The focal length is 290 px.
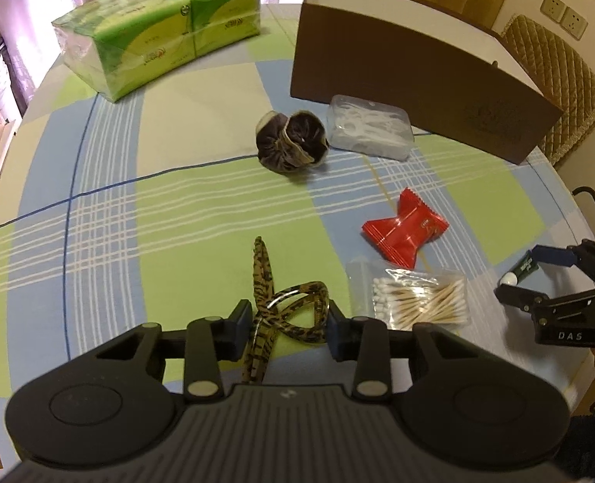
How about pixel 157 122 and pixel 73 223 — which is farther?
pixel 157 122

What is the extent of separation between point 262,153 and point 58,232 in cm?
19.9

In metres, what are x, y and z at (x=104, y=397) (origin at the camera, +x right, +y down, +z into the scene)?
(-0.044, 0.036, 0.048)

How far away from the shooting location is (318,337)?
0.567 ft

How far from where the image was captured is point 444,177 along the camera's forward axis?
277 mm

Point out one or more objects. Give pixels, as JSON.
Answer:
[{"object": "quilted tan cover", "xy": [554, 86]}]

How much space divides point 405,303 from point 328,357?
6.3 cm

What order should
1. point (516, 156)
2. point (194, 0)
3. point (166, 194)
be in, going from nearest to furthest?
1. point (166, 194)
2. point (194, 0)
3. point (516, 156)

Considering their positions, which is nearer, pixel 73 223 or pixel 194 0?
pixel 73 223

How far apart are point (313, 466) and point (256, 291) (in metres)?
0.151

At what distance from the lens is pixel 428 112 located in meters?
0.285

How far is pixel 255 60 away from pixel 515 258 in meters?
0.400

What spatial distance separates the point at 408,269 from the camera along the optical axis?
0.663 feet

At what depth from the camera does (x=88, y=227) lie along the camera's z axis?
0.648 feet

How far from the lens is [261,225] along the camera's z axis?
0.221m

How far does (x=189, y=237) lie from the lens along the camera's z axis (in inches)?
8.22

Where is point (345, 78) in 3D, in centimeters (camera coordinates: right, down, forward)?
(5.1, -17.1, 26.7)

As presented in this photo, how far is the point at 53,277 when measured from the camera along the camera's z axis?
17.2 cm
